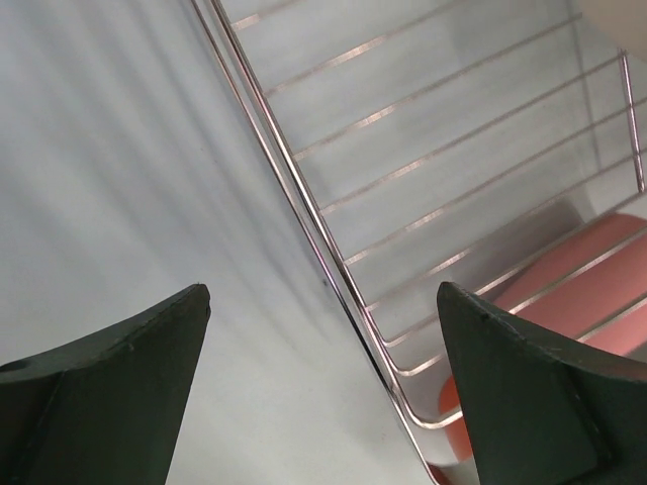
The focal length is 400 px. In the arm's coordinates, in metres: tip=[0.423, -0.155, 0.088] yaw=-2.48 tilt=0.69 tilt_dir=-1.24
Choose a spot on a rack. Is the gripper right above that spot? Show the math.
Rack: pixel (558, 128)
Where the gripper would land: (287, 245)
Gap right in the picture: about 0.172 m
Gap up in the picture: about 0.063 m
Picture right, in the arm's axes = (cos(yaw), sin(yaw)) = (cos(-2.48), sin(-2.48)) = (-0.789, -0.614)
Picture up, in the arm's axes = (-sin(yaw), cos(yaw)) = (0.614, -0.789)
Move = gap right * picture right + gap up * picture up = 0.172 * (-0.789, -0.614) + 0.063 * (0.614, -0.789) = (-0.097, -0.155) m
Goal = tip + move = (0.423, -0.155) + (-0.097, -0.155) = (0.326, -0.310) m
Length of the move = sqrt((-0.097)^2 + (-0.155)^2) = 0.183 m
Lined up (within 0.02 m)? 0.183 >= 0.02, so no
